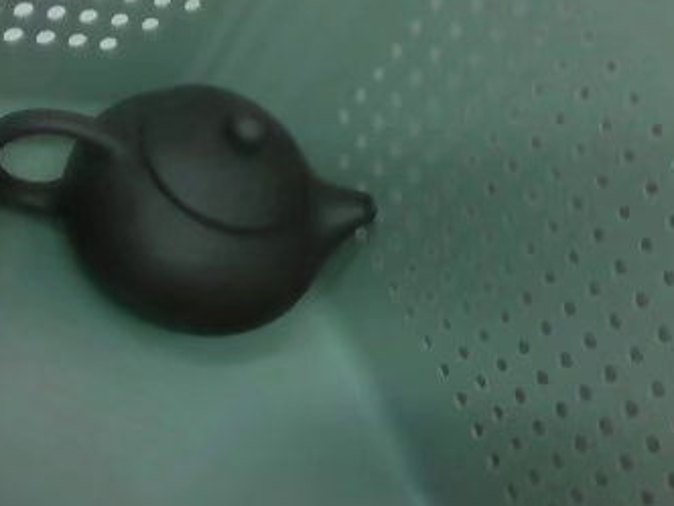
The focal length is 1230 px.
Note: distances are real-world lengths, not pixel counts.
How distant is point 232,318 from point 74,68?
0.319 feet

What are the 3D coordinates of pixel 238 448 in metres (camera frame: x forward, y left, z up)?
(0.357, 0.029, -0.057)

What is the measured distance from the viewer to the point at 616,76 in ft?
1.00

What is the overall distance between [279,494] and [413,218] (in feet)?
0.29

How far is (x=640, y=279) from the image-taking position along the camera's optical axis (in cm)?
31.0

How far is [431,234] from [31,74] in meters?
0.13

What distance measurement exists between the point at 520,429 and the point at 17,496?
0.14 metres

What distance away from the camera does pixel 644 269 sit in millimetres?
308

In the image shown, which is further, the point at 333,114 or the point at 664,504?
the point at 333,114

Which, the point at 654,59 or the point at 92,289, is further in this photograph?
the point at 92,289

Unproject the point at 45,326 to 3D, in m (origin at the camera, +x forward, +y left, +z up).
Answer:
(0.347, 0.083, -0.021)

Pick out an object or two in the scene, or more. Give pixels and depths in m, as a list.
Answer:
- dark teapot (201, 212): 0.343 m
- bin (597, 263): 0.318 m

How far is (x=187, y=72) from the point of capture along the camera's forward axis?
15.84 inches

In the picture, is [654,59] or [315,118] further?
[315,118]

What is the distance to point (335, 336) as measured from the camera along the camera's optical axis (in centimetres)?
39.7

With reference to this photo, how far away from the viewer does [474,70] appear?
336 mm

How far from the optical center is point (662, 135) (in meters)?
0.30

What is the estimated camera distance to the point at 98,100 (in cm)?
40.0
